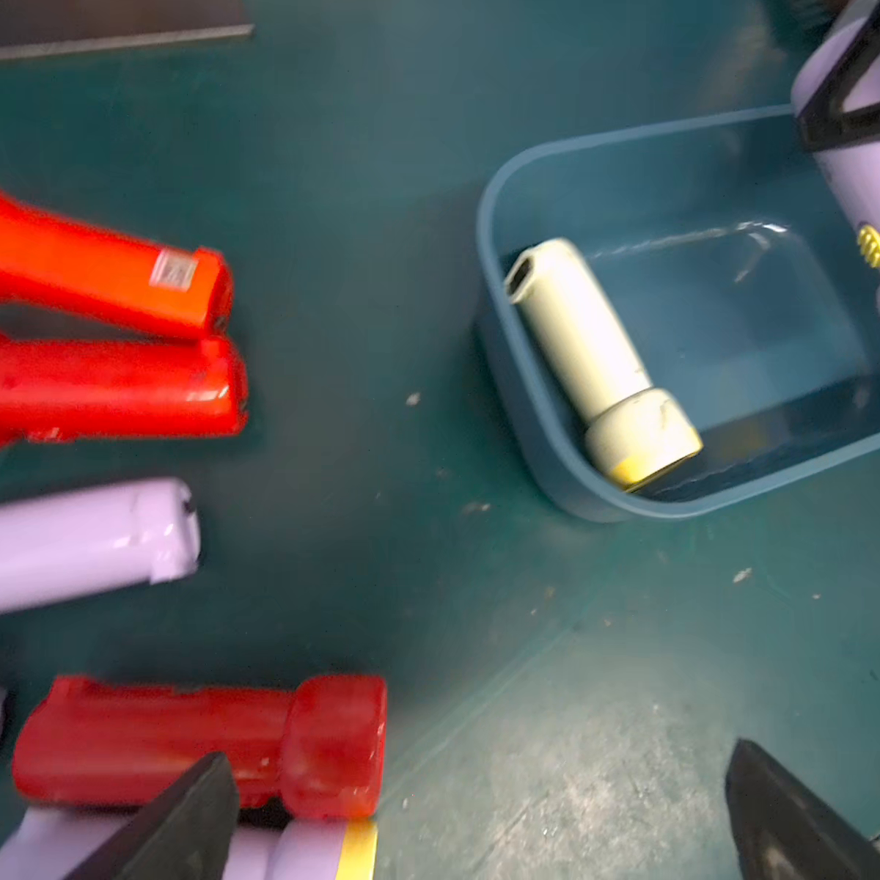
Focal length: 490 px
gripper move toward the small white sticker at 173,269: 129 millimetres to the left, then 64 millimetres up, then 159 millimetres forward
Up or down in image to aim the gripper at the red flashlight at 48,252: up
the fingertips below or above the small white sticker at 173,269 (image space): below
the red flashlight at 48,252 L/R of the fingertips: left
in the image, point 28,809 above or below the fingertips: below
